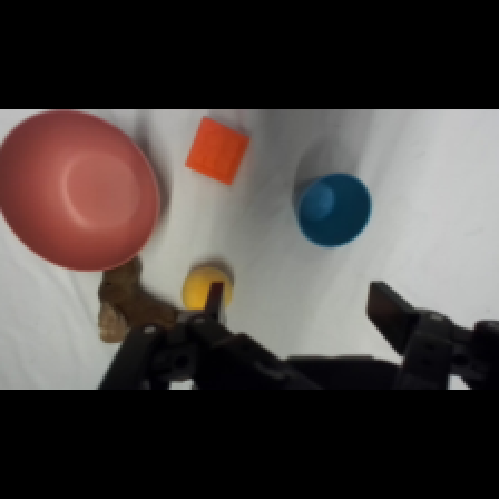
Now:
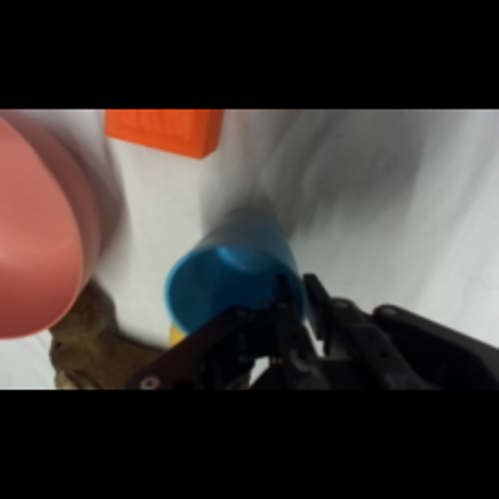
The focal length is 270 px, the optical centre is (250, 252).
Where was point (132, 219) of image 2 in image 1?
[171, 212]
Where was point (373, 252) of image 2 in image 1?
[309, 252]
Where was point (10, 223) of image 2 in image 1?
[87, 202]
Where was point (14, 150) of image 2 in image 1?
[109, 159]
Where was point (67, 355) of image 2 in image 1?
[113, 292]
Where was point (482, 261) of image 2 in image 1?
[365, 265]
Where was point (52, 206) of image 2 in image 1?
[121, 196]
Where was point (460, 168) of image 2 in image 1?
hidden
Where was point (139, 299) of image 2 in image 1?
[160, 265]
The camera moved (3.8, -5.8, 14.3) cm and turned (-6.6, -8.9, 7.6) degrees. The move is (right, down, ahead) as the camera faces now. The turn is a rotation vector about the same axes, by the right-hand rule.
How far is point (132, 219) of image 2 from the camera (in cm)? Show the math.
Same point in image 1: (171, 212)
Lens distortion: small
With the camera's turn undone = (171, 212) rotated by (6.6, 8.9, -7.6) degrees = (207, 190)
Disparity in x = 207 - 132 = 75 px
Pixels from centre = 207 - 250 = -43 px
Depth = (focal length * move right - pixels from centre * move ahead) / disparity = (270 * 3.8 - (-43) * 14.3) / 75 = (1026 - (-614.9)) / 75 = 1640.9 / 75 = 21.9 cm
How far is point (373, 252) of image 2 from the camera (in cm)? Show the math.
Same point in image 1: (309, 252)
Lens distortion: small
With the camera's turn undone = (309, 252) rotated by (6.6, 8.9, -7.6) degrees = (353, 209)
Disparity in y = 209 - 252 = -43 px
Pixels from centre = 209 - 252 = -43 px
Depth = (focal length * move down - pixels from centre * move ahead) / disparity = (270 * (-5.8) - (-43) * 14.3) / (-43) = (-1566 - (-614.9)) / (-43) = -951.1 / (-43) = 22.1 cm
